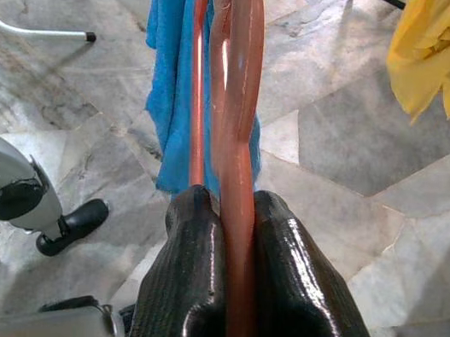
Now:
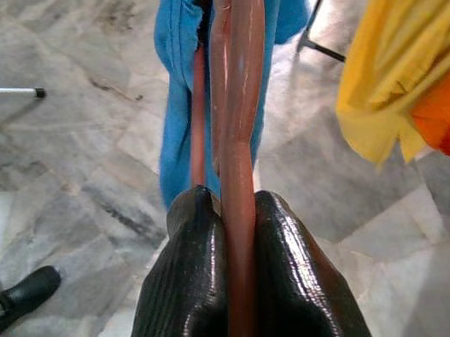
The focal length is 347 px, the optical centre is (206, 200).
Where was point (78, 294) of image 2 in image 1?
[124, 226]
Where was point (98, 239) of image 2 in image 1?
[142, 178]
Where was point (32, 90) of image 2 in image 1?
[83, 34]
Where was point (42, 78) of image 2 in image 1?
[92, 21]
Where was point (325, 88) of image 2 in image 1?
[377, 37]
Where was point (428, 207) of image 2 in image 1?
out of view
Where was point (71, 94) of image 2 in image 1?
[119, 38]
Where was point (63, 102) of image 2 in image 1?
[112, 47]
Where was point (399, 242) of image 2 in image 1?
[433, 200]
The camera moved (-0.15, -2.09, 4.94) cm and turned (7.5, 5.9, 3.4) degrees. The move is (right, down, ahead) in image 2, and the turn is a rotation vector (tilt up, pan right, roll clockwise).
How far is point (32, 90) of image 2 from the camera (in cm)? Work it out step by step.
Same point in image 1: (83, 34)
Lens distortion: small
Without the rotation = (83, 34) rotated by (-7.5, -5.9, -3.4) degrees = (40, 89)
Parallax in x = 40 − 32 = 8 px, too small to triangulate
Estimated depth ≈ 94.4 cm
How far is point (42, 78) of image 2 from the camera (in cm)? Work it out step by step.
Same point in image 1: (92, 21)
Lens distortion: small
Without the rotation = (92, 21) rotated by (-7.5, -5.9, -3.4) degrees = (49, 77)
Parallax in x = 49 − 42 = 7 px, too small to triangulate
Estimated depth ≈ 100.5 cm
